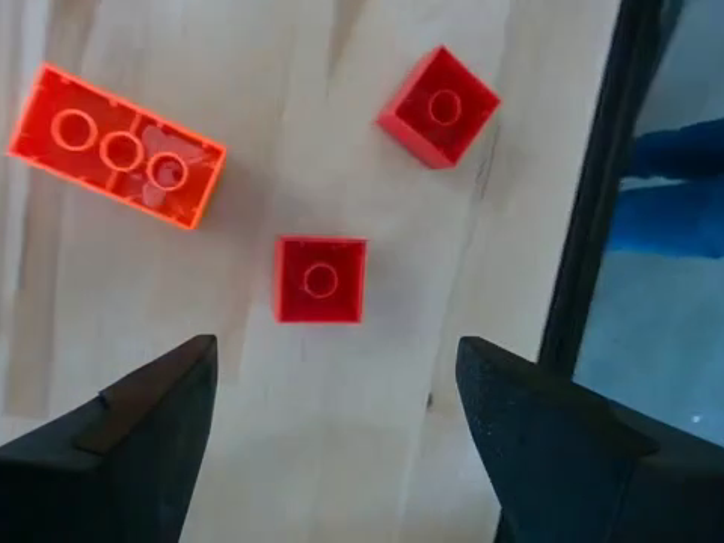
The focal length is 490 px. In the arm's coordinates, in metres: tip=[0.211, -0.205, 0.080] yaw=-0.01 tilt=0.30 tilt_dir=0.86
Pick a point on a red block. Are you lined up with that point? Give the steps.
Red block: pixel (320, 263)
Spot straight below the gripper: (289, 304)
Gap right in the picture: about 0.012 m
Gap up in the picture: about 0.015 m
Picture right, in the arm's axes = (cos(yaw), sin(yaw)) = (cos(-0.01), sin(-0.01)) = (1.000, -0.010)
Picture up, in the arm's axes = (-sin(yaw), cos(yaw)) = (0.010, 1.000)
Move = gap right * picture right + gap up * picture up = 0.012 * (1.000, -0.010) + 0.015 * (0.010, 1.000) = (0.012, 0.015) m
Target = tip + move = (0.211, -0.205) + (0.012, 0.015) = (0.223, -0.190) m
Length of the move = sqrt(0.012^2 + 0.015^2) = 0.019 m
Lined up (within 0.02 m)? 0.019 < 0.02, so yes
